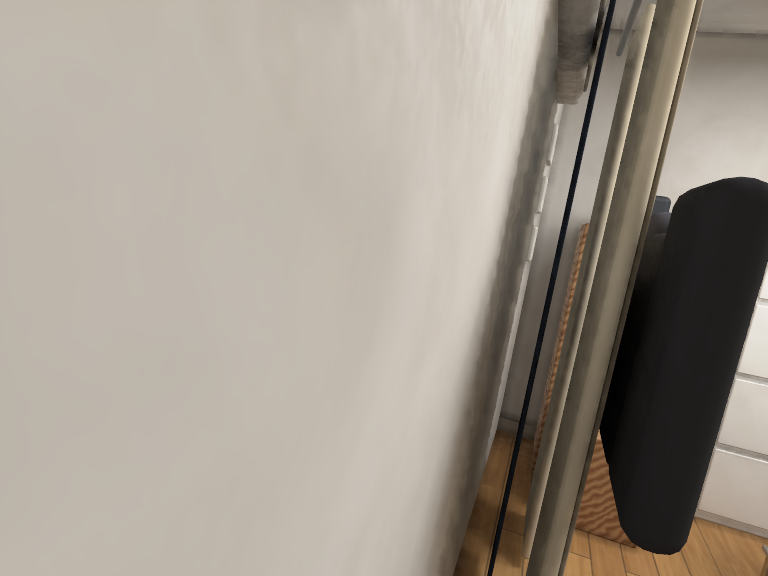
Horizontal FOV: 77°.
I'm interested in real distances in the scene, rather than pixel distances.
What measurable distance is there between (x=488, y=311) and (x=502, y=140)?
46.1cm

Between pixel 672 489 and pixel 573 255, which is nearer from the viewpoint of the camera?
pixel 672 489

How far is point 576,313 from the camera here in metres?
1.814

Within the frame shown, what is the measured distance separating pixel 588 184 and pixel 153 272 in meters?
3.214

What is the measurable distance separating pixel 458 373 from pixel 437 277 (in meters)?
0.371

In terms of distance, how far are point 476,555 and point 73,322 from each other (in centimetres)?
226.4

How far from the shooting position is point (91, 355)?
0.430 ft

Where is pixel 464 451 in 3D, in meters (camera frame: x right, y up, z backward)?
(0.214, -0.434, -1.284)

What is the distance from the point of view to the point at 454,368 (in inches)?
31.25

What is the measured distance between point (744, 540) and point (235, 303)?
3.207 meters

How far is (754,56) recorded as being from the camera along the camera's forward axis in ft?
8.704

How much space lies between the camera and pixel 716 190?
829 mm

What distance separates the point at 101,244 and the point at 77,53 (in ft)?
0.149

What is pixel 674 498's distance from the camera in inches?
34.68

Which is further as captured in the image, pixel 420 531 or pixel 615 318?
pixel 615 318

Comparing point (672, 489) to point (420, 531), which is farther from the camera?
point (672, 489)

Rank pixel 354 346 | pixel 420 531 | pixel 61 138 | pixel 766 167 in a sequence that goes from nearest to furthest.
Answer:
1. pixel 61 138
2. pixel 354 346
3. pixel 420 531
4. pixel 766 167

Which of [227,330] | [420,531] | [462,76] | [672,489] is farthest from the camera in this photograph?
[672,489]

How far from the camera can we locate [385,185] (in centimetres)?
31.9

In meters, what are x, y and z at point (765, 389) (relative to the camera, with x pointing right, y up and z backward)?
(1.897, -0.505, -2.403)

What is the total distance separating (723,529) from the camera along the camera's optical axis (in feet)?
8.266

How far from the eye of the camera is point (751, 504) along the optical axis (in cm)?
247.8

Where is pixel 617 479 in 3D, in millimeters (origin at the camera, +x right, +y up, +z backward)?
(504, -413, -1043)
